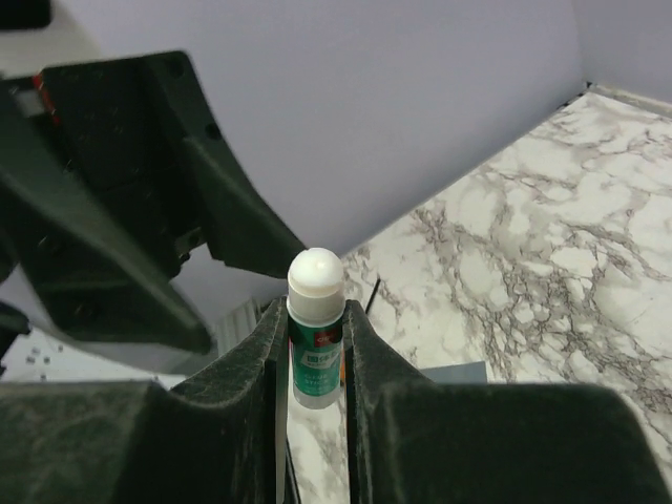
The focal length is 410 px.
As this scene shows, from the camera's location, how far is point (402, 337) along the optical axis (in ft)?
1.919

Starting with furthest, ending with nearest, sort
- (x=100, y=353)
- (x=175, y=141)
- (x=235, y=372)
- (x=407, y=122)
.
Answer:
(x=407, y=122), (x=100, y=353), (x=175, y=141), (x=235, y=372)

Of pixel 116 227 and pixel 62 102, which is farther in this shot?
pixel 62 102

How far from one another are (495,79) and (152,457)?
78.9cm

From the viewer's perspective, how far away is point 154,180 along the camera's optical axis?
0.637 ft

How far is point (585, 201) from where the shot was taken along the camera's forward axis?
572 millimetres

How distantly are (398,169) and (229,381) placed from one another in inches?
27.67

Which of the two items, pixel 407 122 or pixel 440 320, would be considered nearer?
pixel 440 320

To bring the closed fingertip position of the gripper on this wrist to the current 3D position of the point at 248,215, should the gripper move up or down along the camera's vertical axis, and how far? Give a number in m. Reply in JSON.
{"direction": "up", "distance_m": 0.036}

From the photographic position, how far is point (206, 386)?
7.5 centimetres

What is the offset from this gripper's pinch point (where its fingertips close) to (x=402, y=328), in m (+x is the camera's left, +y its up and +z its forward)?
(-0.097, -0.086, 0.446)

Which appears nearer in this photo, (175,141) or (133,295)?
(133,295)

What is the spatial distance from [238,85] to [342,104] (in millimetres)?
163

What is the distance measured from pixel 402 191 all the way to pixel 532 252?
0.923 feet

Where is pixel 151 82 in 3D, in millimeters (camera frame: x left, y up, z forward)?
(82, 75, 178)

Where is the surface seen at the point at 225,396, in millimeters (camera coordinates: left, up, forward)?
(20, -24, 70)

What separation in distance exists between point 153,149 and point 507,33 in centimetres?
67.2

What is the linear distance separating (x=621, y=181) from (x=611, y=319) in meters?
0.220

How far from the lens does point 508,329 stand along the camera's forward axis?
0.512m

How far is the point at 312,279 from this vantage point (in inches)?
4.72

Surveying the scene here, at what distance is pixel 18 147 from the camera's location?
0.459 ft

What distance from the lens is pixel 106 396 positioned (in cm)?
3.5

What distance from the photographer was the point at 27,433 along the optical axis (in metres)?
0.031

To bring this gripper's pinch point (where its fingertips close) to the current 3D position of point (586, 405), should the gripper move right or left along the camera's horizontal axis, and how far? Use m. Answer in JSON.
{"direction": "right", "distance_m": 0.025}

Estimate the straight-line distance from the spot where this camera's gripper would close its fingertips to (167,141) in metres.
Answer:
0.116

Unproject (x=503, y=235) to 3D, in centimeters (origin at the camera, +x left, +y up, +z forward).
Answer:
(-24.2, 2.8, 60.6)

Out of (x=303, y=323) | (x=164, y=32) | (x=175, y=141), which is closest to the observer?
(x=303, y=323)
